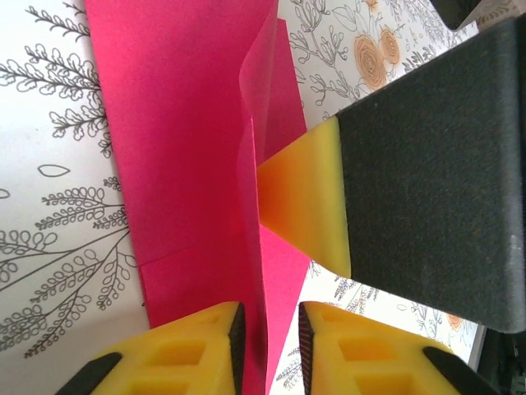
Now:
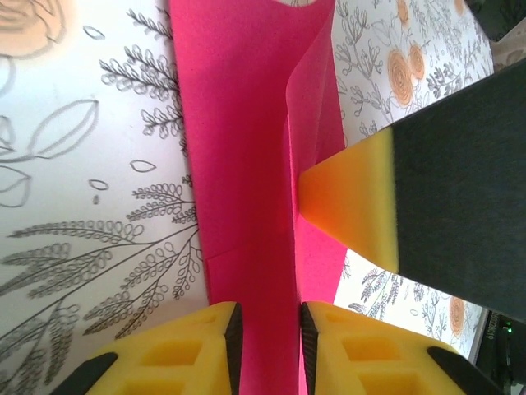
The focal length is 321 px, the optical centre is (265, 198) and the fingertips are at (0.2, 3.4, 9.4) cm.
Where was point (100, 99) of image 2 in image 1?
out of view
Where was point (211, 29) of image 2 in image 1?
[136, 26]
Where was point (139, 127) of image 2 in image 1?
[47, 129]
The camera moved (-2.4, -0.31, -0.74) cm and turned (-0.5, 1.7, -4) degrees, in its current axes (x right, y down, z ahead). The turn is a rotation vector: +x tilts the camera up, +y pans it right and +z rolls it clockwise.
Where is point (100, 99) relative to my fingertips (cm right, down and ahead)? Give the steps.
In image 1: out of view, so can't triangulate
Depth by eye ≈ 8.4 cm
Right of the camera = (x - centre x) × depth / focal length = (100 - 265) × 8.4 / 321 = -4.3 cm
Down from the camera = (y - centre y) × depth / focal length = (99 - 198) × 8.4 / 321 = -2.6 cm
From the fingertips = (right, down, depth) - fingertips = (-4.3, -2.6, 8.4) - (0.2, 3.4, 9.4) = (-4.5, -6.0, -1.0) cm
Between the fingers? no
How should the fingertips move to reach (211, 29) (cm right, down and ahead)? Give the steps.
In image 1: (136, 26)
Lens distortion: small
With the camera's turn undone = (136, 26) rotated by (0.5, -1.7, 4) degrees = (137, 11)
Disparity in x = 137 - 211 = -74 px
Pixels from centre = 137 - 265 = -128 px
Depth = (focal length × move right - pixels from centre × move ahead) / disparity = (321 × (-2.4) - (-128) × (-0.74)) / (-74) = (-770.4 - 94.72) / (-74) = -865.12 / (-74) = 11.7 cm
Right of the camera = (x - centre x) × depth / focal length = (211 - 265) × 11.7 / 321 = -2.0 cm
Down from the camera = (y - centre y) × depth / focal length = (29 - 198) × 11.7 / 321 = -6.2 cm
From the fingertips = (right, down, depth) - fingertips = (-2.0, -6.2, 11.7) - (0.2, 3.4, 9.4) = (-2.2, -9.6, 2.3) cm
Between the fingers? no
